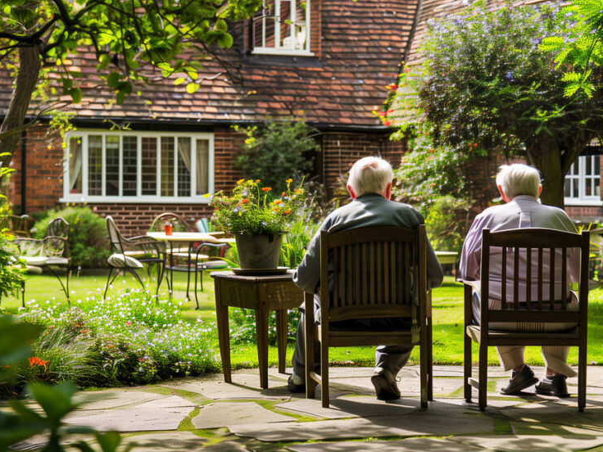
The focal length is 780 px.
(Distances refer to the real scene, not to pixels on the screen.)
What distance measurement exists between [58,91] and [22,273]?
8454 mm

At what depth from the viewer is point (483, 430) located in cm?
372

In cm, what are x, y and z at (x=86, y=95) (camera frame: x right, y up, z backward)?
(-418, 254, -1532)

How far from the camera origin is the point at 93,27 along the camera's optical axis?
15.0 ft

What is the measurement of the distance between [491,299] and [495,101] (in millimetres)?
5498

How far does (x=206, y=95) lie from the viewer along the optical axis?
16257mm

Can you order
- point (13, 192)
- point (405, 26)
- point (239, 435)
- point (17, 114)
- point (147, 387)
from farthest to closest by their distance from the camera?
point (405, 26) → point (13, 192) → point (17, 114) → point (147, 387) → point (239, 435)

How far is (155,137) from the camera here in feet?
52.6

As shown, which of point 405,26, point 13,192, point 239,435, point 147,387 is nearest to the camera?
point 239,435

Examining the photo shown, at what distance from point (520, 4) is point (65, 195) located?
30.9 ft

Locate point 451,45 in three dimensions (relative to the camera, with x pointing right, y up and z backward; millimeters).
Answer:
(1934, 2324, -9988)

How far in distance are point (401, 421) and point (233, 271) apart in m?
1.82

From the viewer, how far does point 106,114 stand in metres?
15.3

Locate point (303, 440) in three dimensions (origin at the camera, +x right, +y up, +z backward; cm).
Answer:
(1, -96, -352)

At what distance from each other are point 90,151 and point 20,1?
12.0m

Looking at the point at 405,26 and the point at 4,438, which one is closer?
the point at 4,438

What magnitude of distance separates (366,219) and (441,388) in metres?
1.30

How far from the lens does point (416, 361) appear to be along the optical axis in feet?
19.6

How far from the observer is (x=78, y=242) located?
44.8ft

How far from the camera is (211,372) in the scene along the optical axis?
5492 millimetres

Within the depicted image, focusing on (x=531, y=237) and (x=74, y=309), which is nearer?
(x=531, y=237)

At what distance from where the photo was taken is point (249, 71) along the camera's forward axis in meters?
16.8

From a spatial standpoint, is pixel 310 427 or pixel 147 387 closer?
pixel 310 427
